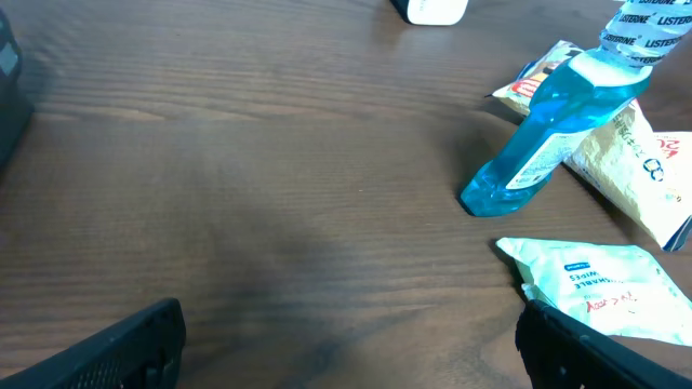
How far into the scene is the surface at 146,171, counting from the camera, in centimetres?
24.2cm
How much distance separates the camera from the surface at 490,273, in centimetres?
24.8cm
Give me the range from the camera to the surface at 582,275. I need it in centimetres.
22.8cm
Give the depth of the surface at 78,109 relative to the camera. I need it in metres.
0.261m
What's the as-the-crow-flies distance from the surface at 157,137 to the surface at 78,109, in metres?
0.064m
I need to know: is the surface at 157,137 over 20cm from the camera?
yes
